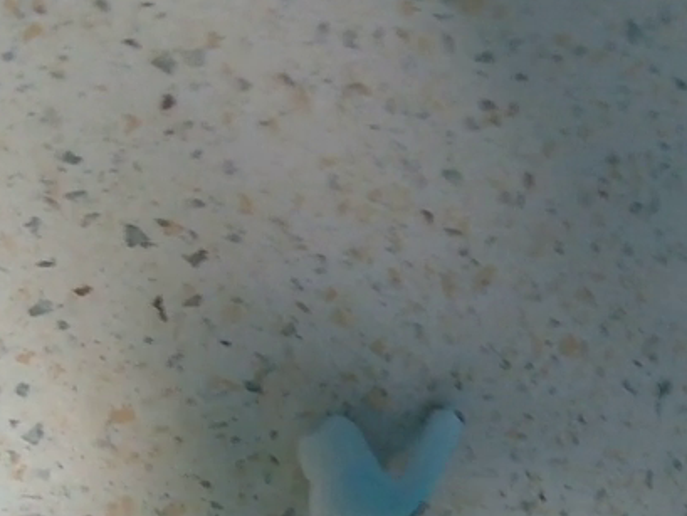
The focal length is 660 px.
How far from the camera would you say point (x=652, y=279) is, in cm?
The depth is 13.2 cm.

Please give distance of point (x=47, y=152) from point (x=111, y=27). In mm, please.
About 20 mm.

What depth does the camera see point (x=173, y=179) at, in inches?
It's 4.1 in away.

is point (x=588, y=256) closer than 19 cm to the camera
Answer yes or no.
yes

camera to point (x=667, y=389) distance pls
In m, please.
I'd estimate 0.138 m.

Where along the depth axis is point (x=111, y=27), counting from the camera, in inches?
It's roughly 3.9 in from the lens.

